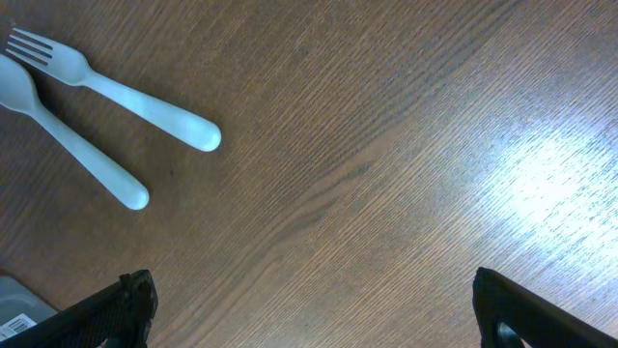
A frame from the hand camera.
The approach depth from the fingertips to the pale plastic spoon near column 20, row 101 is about 16 centimetres.
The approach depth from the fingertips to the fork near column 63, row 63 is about 16 centimetres.
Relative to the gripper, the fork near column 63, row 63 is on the left.
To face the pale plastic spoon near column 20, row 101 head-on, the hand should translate 21 centimetres to the left and 2 centimetres up.
